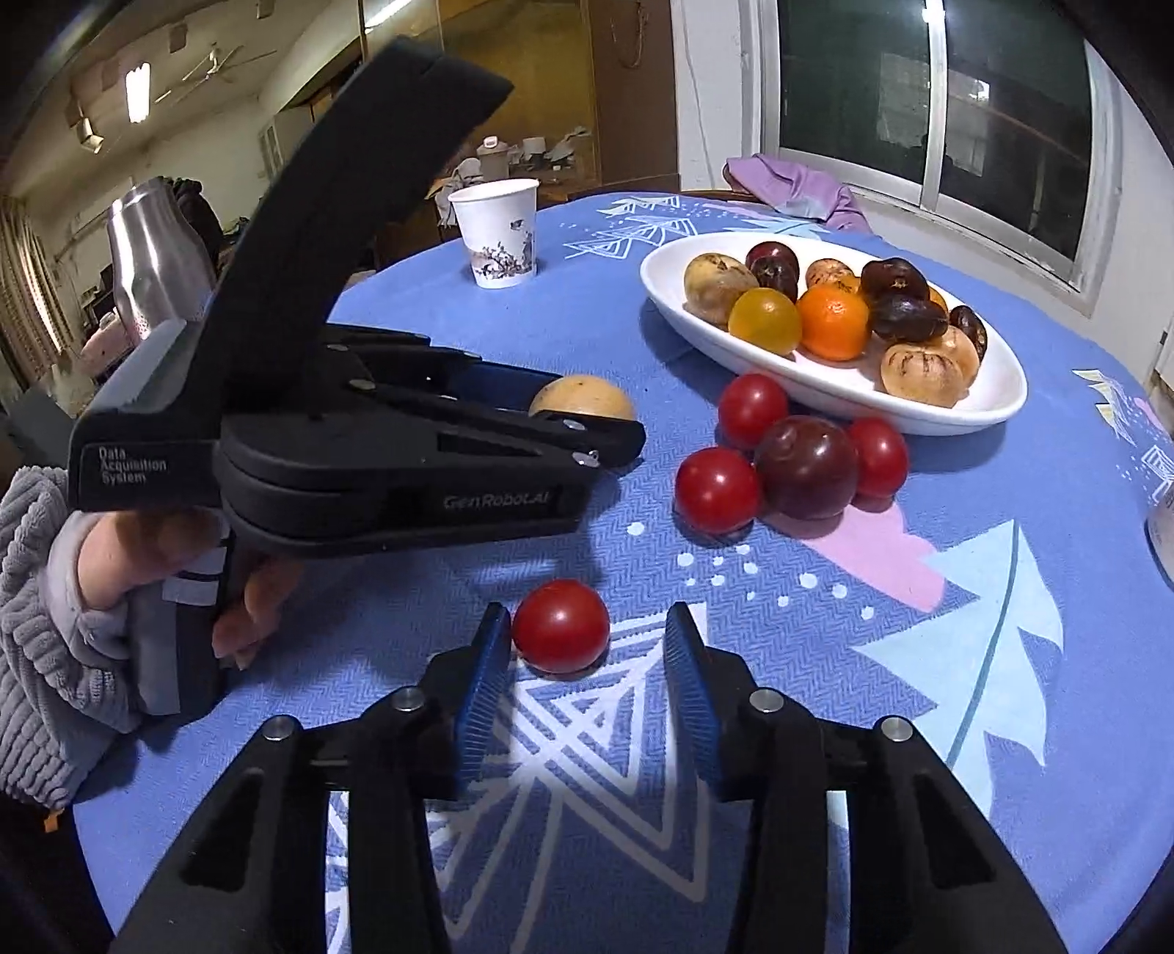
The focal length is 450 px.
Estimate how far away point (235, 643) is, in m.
0.106
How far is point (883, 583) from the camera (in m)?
0.137
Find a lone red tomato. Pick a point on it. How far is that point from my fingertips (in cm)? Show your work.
Where the fingertips would meet: at (594, 624), depth ≈ 12.9 cm
Lone red tomato: at (560, 624), depth ≈ 11.7 cm
Ahead = object depth − fingertip depth = 11.7 − 12.9 = -1.2 cm
Right of the fingertips ≈ -0.9 cm
Down from the fingertips ≈ -0.3 cm
Straight-line distance = √(ahead² + right² + down²) = √((-1.2)² + (-0.9)² + (-0.3)²) = 1.5 cm
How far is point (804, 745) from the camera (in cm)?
6.2
